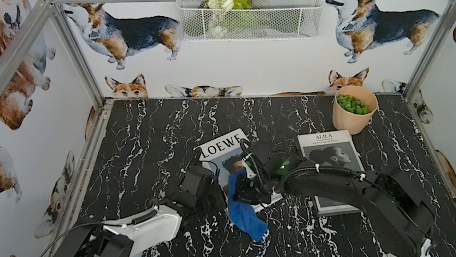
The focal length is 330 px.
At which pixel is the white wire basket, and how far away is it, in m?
(278, 10), 0.855 m
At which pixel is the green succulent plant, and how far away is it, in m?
(352, 104), 1.062 m
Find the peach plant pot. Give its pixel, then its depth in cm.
(354, 107), 105.7 cm
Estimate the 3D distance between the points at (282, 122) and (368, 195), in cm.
66.6
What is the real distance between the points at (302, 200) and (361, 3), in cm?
62.8
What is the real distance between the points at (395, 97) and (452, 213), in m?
0.48
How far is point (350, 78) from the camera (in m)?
1.23
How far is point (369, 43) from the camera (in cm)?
112.0
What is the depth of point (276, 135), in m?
1.13
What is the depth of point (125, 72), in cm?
118.4
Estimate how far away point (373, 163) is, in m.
1.05
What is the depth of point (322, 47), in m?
1.12
